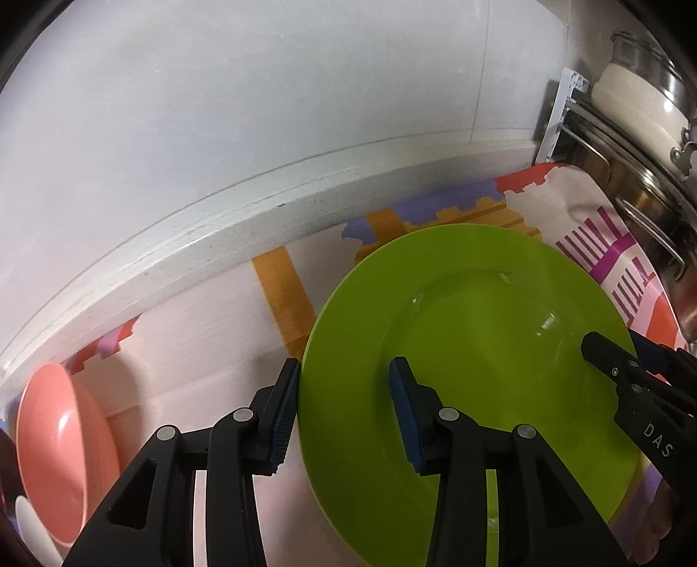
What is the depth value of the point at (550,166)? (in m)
0.231 m
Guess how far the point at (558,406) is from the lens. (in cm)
11.4 cm
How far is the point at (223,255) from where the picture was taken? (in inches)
6.7 in
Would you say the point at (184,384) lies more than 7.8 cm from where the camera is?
yes
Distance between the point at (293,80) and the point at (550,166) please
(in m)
0.309 m
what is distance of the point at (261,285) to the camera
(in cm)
17.1 cm
